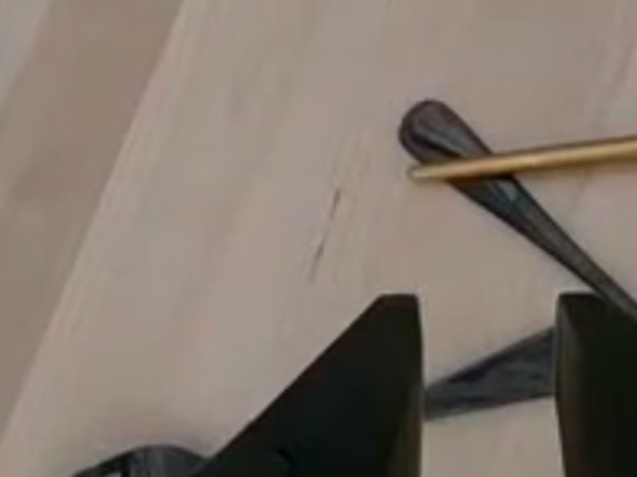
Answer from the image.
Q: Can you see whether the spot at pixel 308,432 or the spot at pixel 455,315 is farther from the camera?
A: The spot at pixel 455,315
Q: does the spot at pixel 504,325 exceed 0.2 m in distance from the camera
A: Yes
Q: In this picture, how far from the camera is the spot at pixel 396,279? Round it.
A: Roughly 0.30 m
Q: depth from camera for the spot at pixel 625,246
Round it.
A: Roughly 0.28 m
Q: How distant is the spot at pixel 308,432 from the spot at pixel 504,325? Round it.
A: Roughly 0.22 m
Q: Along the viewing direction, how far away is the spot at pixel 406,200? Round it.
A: Roughly 0.30 m
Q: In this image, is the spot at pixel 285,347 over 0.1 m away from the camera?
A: Yes
